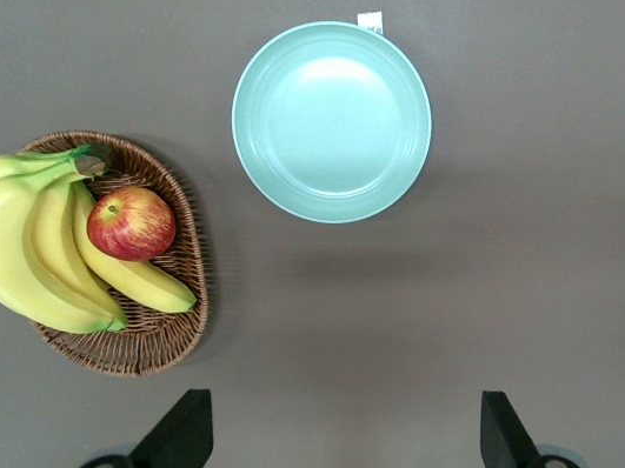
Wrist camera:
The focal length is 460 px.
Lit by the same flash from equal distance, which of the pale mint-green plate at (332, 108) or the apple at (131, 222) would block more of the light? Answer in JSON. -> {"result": "the pale mint-green plate"}
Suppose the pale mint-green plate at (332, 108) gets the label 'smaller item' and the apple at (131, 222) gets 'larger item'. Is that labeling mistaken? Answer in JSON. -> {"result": "yes"}
